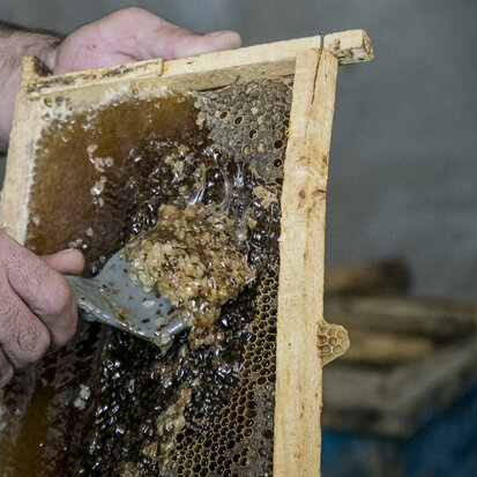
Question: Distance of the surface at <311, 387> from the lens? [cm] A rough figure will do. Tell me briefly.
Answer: Somewhere near 50 centimetres.

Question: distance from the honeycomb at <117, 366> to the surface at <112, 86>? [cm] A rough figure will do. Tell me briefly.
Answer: Around 17 centimetres.

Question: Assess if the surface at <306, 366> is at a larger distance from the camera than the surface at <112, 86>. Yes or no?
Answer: No.

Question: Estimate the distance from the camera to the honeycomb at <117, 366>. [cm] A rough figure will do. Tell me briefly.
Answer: About 56 centimetres.

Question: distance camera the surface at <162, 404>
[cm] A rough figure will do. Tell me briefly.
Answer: Depth: 54 centimetres.

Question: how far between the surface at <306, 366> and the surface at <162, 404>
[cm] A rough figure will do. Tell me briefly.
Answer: Straight line: 9 centimetres.

